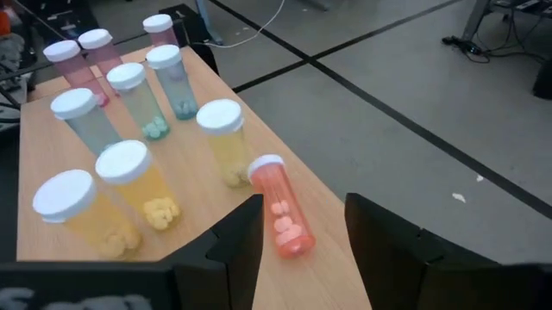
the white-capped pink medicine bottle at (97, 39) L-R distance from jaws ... 17.6 cm left
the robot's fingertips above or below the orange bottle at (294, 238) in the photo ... above
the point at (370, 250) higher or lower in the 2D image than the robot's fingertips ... lower
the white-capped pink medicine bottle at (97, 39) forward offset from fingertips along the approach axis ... 17.8 cm
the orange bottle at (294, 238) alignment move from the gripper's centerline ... 0.1 cm left, 4.7 cm down
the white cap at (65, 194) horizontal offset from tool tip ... 11.2 cm left
